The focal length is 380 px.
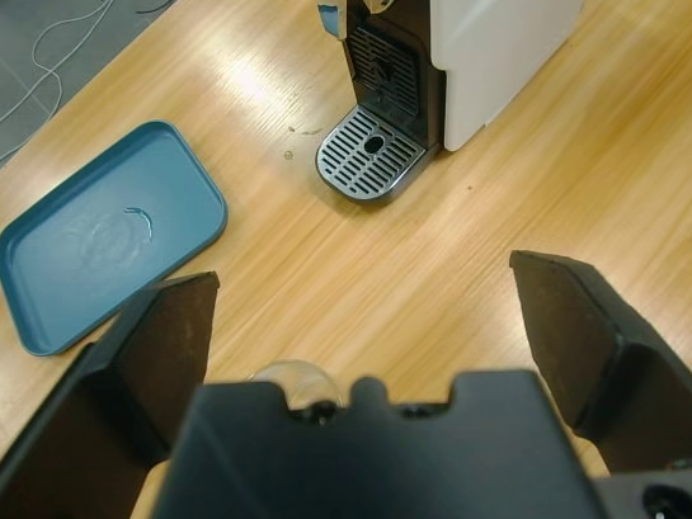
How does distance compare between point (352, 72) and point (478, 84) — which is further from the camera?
point (352, 72)

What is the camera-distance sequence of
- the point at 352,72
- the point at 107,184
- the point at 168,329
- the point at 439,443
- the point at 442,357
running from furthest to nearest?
the point at 107,184, the point at 352,72, the point at 442,357, the point at 168,329, the point at 439,443

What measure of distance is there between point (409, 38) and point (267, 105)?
211 mm

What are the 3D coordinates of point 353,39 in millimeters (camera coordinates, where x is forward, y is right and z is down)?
(294, 6, -160)

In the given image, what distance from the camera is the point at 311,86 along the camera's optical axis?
417mm

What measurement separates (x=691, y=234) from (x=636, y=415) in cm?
30.4

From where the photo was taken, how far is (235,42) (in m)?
0.465

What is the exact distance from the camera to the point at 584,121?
1.105ft

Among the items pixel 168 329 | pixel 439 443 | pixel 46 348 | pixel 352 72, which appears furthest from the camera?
pixel 46 348

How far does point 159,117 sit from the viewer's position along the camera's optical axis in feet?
1.474

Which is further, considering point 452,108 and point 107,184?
point 107,184

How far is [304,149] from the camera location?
0.392 meters

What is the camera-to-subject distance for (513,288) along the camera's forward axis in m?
0.298

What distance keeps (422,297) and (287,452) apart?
0.274 meters

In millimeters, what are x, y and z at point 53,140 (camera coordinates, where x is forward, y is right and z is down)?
(473, -343, -139)

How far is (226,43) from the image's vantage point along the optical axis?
467 millimetres

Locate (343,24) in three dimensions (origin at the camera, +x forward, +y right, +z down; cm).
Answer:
(23.7, -0.1, -13.7)

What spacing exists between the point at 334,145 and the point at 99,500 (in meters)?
0.321

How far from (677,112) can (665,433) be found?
14.91 inches

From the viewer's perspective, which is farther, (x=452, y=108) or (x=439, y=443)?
(x=452, y=108)

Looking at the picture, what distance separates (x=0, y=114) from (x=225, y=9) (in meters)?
1.922

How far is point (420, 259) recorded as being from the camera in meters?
0.324

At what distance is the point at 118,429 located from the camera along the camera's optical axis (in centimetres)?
7.9
